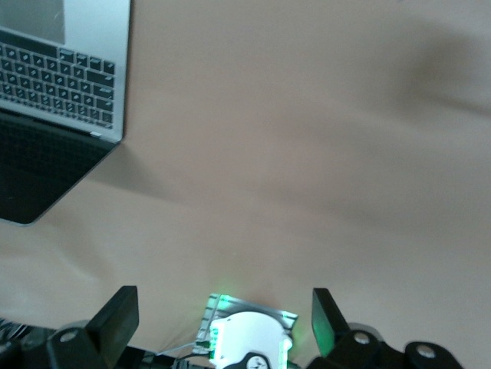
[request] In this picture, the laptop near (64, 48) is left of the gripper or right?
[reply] Easy: left.
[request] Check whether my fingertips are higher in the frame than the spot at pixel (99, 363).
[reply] Yes.
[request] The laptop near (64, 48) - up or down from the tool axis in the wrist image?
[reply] Move up in the image.
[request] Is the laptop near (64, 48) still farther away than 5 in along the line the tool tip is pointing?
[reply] yes
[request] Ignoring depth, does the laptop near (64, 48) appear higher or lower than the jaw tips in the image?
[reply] The laptop near (64, 48) is higher in the image.
